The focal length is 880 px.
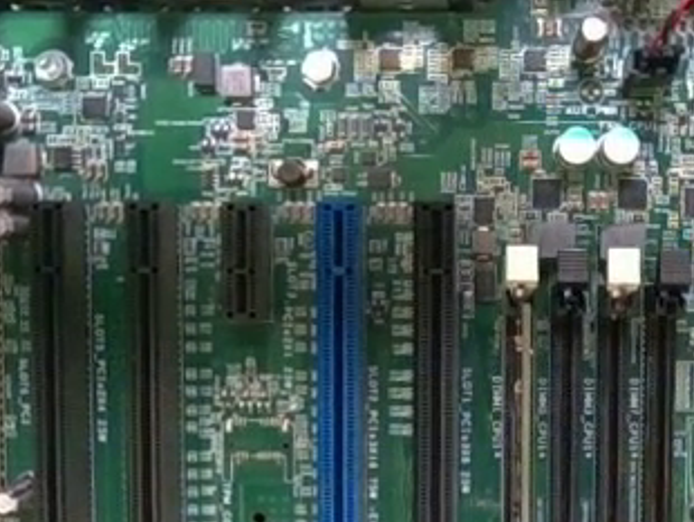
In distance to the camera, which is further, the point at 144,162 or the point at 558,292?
the point at 144,162

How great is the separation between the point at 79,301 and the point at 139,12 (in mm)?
65

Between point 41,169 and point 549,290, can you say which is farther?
point 41,169

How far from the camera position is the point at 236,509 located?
0.200m

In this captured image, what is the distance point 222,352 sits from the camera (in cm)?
20.2

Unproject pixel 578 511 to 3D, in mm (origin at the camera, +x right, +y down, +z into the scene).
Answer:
(51, 55, 186)

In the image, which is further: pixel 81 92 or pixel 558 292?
pixel 81 92

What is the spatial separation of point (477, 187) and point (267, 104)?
50mm

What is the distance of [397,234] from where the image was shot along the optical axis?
19.7 centimetres

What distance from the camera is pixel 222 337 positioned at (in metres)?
0.202

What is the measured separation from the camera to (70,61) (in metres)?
0.209

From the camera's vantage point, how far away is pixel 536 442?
0.189m

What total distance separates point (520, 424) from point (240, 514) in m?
0.066

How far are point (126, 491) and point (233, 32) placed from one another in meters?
0.104

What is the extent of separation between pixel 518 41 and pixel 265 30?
0.056 m

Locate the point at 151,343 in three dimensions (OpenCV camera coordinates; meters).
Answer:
(-0.042, 0.018, 0.199)

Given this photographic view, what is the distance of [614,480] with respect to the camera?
185 millimetres

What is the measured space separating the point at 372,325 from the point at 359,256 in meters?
0.016

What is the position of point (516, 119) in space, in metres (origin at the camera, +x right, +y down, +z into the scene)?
(0.037, -0.031, 0.195)

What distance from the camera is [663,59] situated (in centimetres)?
17.3

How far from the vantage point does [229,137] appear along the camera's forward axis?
0.204 metres
